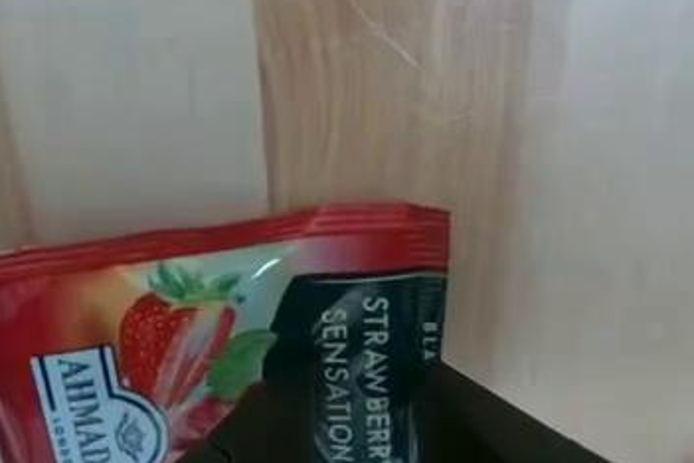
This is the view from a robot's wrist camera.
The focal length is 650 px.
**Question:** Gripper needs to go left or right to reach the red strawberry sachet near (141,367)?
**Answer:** Left

